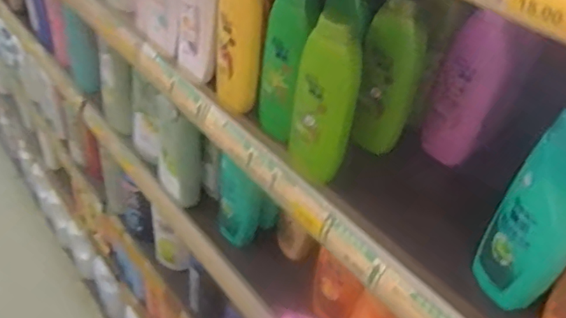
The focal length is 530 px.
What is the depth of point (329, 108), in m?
0.447
